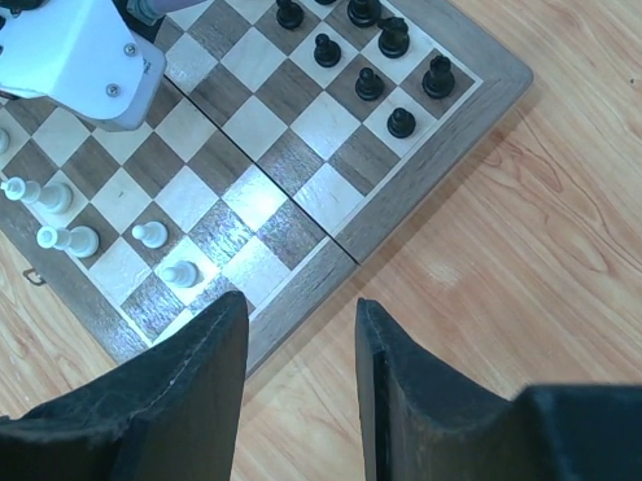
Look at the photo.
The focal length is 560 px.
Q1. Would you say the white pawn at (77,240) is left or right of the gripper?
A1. left

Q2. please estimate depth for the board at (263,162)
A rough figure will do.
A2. around 326 millimeters

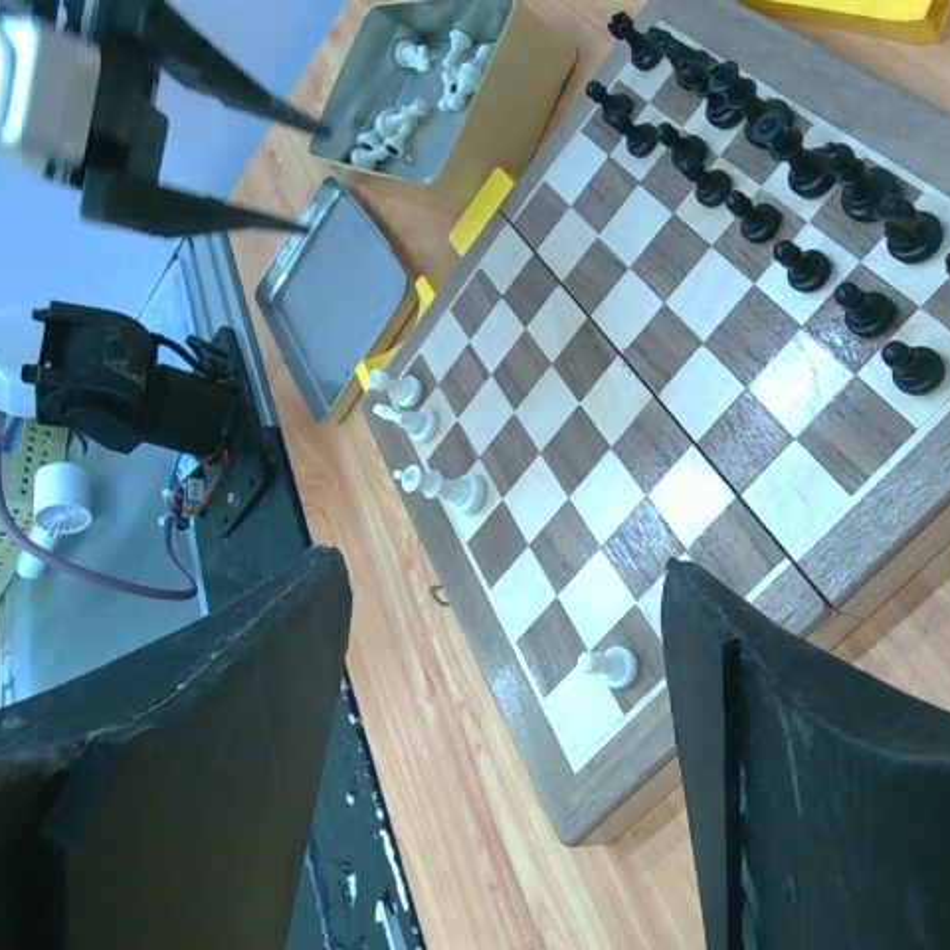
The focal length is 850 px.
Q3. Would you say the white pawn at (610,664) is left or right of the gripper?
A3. right

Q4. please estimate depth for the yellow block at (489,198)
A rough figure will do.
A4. around 473 millimeters

